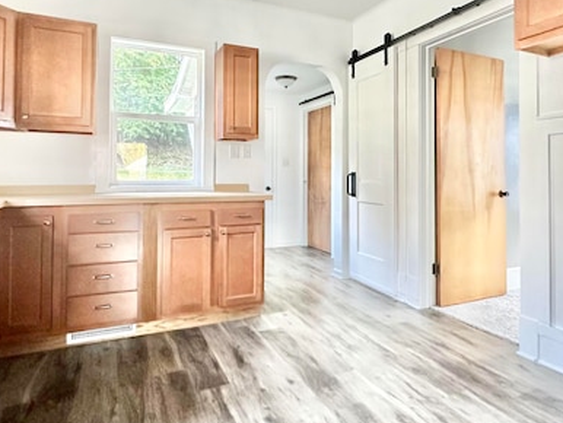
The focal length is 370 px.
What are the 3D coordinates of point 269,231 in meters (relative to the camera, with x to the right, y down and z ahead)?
(-0.18, 0.26, 5.82)

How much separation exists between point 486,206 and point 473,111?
2.91 feet

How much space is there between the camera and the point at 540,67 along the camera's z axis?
216cm

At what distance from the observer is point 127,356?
8.08 ft

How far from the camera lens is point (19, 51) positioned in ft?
8.23

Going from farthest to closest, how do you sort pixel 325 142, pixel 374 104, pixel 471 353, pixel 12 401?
1. pixel 325 142
2. pixel 374 104
3. pixel 471 353
4. pixel 12 401

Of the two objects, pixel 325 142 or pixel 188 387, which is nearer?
pixel 188 387

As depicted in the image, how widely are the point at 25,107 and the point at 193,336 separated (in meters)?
1.99

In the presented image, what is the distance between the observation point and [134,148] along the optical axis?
3.22m

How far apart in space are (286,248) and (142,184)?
9.72 feet

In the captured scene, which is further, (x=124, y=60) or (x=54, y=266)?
(x=124, y=60)

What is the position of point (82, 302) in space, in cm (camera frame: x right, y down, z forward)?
(-133, 59, 262)

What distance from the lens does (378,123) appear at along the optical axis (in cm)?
357

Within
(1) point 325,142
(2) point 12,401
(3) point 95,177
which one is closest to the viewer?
(2) point 12,401

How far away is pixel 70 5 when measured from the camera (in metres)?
2.83

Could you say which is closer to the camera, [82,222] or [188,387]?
[188,387]

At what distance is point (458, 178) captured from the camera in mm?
3269

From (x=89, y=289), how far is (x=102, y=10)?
7.26 feet

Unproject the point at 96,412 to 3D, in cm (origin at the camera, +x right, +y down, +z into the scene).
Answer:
(-87, 93, 191)

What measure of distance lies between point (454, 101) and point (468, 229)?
3.82 feet

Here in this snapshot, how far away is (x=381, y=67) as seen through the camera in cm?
347

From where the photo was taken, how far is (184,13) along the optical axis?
3.18m

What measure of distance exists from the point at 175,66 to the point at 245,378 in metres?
2.62
